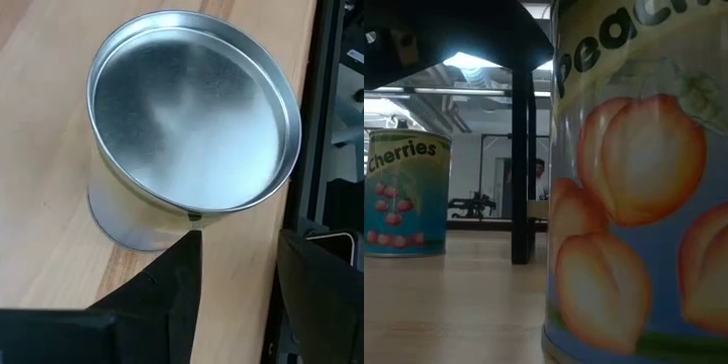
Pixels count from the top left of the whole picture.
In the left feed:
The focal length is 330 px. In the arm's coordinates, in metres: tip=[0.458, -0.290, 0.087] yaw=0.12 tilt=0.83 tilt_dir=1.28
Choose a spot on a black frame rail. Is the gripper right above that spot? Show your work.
Black frame rail: at (311, 120)
Spot straight below the gripper: (167, 272)
Gap right in the picture: about 0.100 m
Gap up in the picture: about 0.115 m
Picture right, in the arm's axes = (cos(yaw), sin(yaw)) = (cos(0.12), sin(0.12)) = (0.993, 0.120)
Picture up, in the arm's axes = (-sin(yaw), cos(yaw)) = (-0.120, 0.993)
Move = gap right * picture right + gap up * picture up = 0.100 * (0.993, 0.120) + 0.115 * (-0.120, 0.993) = (0.085, 0.126) m
Goal = tip + move = (0.458, -0.290) + (0.085, 0.126) = (0.543, -0.164) m
Length of the move = sqrt(0.085^2 + 0.126^2) = 0.152 m
Lined up (within 0.02 m)? 0.152 >= 0.02, so no
